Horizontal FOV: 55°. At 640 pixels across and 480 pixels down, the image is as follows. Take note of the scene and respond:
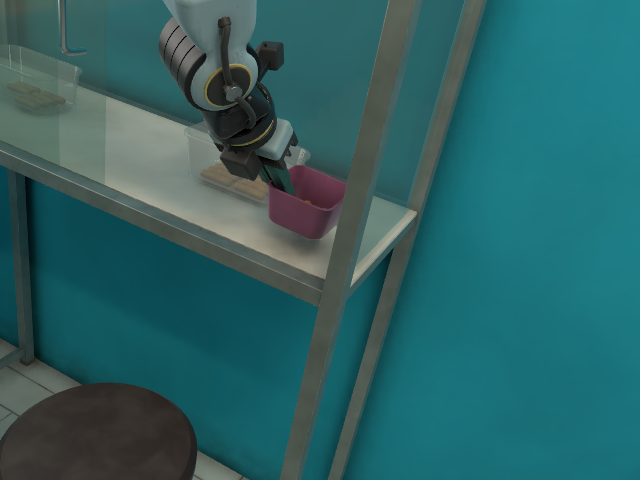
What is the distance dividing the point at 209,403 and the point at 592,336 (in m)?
0.81

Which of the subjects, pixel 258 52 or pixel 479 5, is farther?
pixel 479 5

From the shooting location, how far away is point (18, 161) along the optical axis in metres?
0.83

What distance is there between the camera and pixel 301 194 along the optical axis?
2.554 ft

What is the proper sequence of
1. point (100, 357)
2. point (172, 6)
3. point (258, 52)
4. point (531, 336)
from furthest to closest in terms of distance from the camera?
point (100, 357) → point (531, 336) → point (258, 52) → point (172, 6)

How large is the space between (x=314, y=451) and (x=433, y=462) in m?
0.26

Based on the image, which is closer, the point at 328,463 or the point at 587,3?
the point at 587,3

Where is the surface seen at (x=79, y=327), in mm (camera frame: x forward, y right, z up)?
(1447, -571, -208)

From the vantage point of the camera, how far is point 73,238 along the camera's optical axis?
133.7 cm

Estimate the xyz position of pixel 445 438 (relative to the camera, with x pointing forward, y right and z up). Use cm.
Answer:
(109.2, 22.5, -35.5)

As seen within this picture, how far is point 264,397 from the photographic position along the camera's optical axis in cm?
125.7

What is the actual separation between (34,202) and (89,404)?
2.119 feet

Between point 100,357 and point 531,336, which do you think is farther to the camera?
point 100,357

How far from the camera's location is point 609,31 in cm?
75.0

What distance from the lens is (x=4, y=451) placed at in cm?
78.7

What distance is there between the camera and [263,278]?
713 mm

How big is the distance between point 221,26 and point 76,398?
639mm

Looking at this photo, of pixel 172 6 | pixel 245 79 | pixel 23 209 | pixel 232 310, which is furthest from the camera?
pixel 23 209

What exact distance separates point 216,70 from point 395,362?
71.7 cm

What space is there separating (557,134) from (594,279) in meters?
0.22

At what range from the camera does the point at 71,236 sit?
1.34m

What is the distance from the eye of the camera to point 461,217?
3.031 feet

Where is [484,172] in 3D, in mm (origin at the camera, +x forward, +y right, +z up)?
(883, 238, 98)
